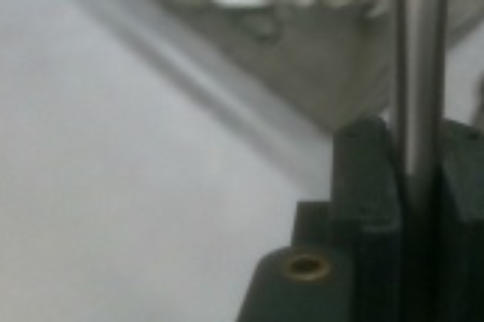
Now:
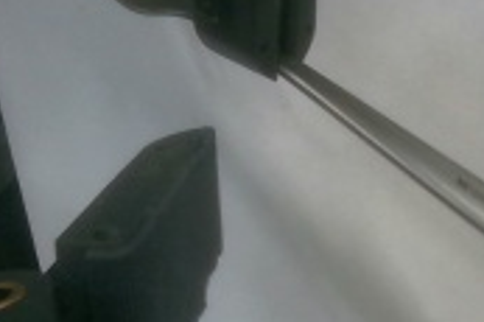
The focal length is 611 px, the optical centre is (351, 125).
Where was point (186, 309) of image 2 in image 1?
on the gripper
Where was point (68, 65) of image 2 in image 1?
out of view
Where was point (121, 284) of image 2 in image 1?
on the gripper
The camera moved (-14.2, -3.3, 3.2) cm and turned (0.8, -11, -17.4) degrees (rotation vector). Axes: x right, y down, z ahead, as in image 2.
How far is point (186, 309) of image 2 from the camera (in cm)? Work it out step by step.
In image 1: it moves with the camera, so can't triangulate
Depth ~ 8.4 cm
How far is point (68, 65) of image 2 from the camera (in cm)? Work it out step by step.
In image 1: out of view, so can't triangulate
Depth ~ 21.8 cm
